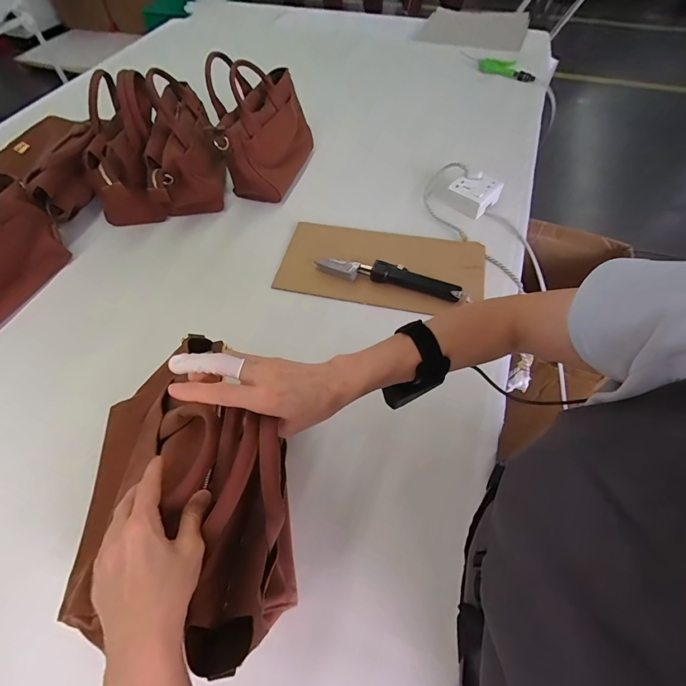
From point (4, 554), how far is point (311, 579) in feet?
2.146

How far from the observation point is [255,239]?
845 millimetres

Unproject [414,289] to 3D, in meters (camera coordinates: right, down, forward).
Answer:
(0.132, -0.098, 0.653)

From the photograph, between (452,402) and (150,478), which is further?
(452,402)

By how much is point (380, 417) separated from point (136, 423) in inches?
12.98

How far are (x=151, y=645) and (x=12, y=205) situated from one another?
2.538 ft

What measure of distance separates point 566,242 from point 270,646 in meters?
1.105

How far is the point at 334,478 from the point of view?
50.7 centimetres

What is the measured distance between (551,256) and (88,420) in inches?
51.12

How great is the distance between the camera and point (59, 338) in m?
0.829

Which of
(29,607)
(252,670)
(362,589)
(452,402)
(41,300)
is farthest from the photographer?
(41,300)

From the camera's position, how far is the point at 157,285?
34.35 inches

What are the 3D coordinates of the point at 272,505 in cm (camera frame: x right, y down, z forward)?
(-6.0, 13.9, 30.3)

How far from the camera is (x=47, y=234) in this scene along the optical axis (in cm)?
69.2

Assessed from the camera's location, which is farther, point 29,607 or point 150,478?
point 29,607

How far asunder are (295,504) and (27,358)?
0.741 meters

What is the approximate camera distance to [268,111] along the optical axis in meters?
0.801

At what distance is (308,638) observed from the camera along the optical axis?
1.331 ft

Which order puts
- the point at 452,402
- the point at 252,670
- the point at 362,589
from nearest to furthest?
1. the point at 252,670
2. the point at 362,589
3. the point at 452,402

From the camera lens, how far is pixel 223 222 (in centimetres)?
82.3

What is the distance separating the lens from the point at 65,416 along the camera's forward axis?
825 millimetres

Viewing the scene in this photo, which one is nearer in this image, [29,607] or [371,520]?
[371,520]

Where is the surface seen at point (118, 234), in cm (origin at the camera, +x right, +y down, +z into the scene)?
(-51.7, -25.0, 81.8)
